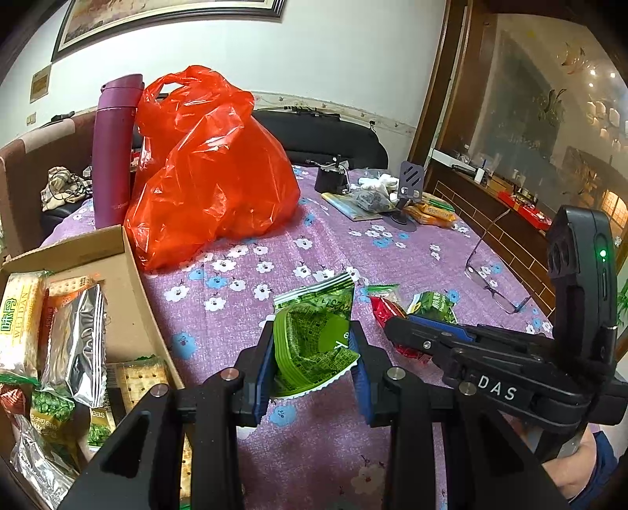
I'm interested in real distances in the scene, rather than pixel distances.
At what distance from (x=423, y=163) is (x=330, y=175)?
4.606ft

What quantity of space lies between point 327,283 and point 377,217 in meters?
0.377

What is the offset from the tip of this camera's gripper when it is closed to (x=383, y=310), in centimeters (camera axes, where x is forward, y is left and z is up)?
(4.5, -5.3, 0.0)

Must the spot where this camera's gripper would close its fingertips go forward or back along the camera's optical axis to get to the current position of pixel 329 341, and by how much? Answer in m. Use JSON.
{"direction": "back", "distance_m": 0.026}

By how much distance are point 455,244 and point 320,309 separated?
0.450m

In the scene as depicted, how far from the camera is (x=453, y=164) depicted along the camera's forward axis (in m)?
1.085

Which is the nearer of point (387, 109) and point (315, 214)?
point (315, 214)

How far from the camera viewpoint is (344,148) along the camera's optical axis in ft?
4.648

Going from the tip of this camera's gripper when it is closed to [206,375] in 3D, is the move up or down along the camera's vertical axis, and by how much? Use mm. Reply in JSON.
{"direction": "down", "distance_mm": 52}

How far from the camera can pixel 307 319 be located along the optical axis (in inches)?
4.14

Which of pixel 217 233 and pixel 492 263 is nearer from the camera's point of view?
pixel 217 233

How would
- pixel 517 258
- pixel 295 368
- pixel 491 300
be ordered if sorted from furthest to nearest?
pixel 517 258, pixel 491 300, pixel 295 368

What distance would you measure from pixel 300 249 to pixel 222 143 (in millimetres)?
165

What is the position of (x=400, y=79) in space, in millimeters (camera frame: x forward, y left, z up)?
(1339, -658, 1391)

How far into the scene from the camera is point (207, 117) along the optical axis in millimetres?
218

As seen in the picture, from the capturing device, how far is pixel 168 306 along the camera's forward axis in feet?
0.662

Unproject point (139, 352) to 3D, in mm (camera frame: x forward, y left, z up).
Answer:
(153, 145, -74)

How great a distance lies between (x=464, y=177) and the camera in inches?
40.63

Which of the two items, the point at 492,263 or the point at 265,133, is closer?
the point at 265,133

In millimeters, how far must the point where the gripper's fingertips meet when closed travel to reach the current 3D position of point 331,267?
172

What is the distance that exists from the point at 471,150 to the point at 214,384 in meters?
1.789

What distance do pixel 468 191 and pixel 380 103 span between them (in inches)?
38.57

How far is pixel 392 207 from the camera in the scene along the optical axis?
1.558ft

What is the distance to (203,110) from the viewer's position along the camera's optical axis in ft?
0.712

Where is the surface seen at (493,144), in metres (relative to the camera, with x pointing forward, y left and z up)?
(1.082, -1.152, 0.766)

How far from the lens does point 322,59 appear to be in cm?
118.7

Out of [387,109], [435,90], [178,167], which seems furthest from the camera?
[387,109]
